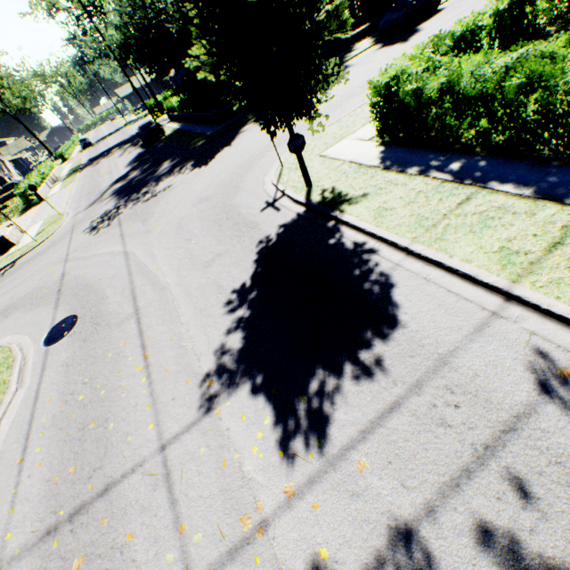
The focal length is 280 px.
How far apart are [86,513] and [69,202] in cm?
2470

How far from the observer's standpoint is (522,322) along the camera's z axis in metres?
3.79

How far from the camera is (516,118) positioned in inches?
215

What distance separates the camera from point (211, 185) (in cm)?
1232

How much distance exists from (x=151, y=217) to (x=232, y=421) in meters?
10.7

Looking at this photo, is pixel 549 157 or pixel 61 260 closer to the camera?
pixel 549 157

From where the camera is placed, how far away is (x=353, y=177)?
314 inches

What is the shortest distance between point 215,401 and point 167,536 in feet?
5.59

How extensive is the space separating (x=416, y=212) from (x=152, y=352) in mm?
6334

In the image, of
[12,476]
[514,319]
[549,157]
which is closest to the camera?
[514,319]

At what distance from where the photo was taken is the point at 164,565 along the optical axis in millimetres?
3373

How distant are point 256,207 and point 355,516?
803 centimetres

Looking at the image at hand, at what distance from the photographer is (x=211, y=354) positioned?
17.9ft

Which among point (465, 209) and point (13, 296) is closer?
point (465, 209)

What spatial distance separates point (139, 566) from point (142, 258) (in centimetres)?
819

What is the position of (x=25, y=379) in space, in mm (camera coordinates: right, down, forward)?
(-6651, 2430, 7301)

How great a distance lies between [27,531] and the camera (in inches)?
171

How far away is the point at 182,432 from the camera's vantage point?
4523mm

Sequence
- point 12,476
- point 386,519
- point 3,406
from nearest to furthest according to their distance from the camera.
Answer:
point 386,519, point 12,476, point 3,406

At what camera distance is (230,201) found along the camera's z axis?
10305 mm

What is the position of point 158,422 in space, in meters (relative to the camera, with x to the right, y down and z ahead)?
(-2.13, 2.33, 4.82)

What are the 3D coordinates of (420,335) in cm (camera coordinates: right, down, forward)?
(200, 74, 419)

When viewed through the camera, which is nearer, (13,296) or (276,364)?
(276,364)
